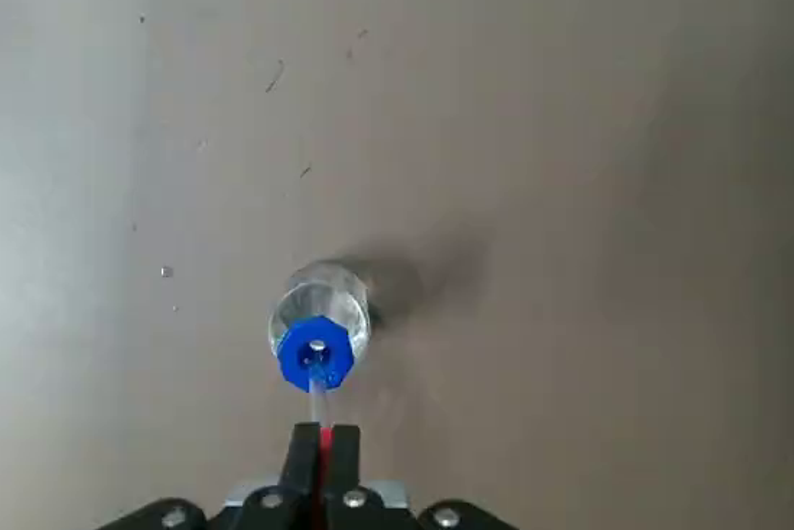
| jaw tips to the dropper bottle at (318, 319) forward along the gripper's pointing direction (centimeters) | 11.0 |
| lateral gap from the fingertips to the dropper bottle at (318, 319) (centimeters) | 1.1 left |
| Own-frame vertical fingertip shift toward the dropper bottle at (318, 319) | up |
